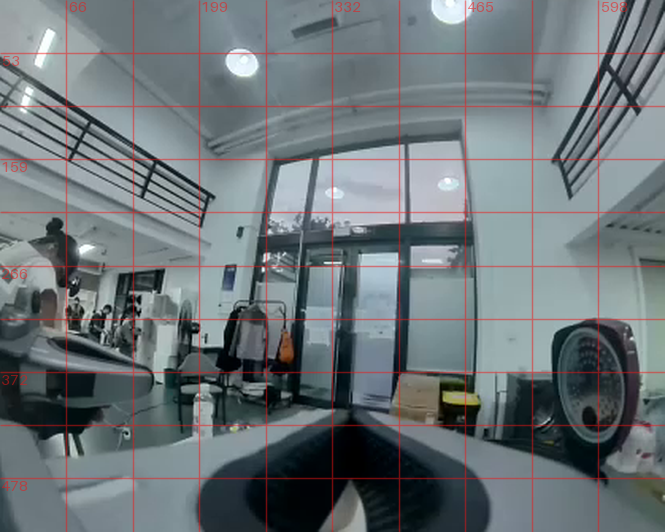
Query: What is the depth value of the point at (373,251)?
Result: That's 3.4 m.
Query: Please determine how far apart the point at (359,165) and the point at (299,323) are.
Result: I'd say 2.8 m.
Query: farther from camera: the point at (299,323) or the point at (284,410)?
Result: the point at (299,323)
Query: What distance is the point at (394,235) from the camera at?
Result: Looks like 3.3 m.
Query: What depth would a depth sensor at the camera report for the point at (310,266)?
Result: Somewhere near 3.8 m.
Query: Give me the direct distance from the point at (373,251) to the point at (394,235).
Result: Straight line: 0.4 m.
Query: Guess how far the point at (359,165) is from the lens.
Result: Close to 4.0 m.
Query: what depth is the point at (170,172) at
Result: The point at (170,172) sits about 3.8 m away.
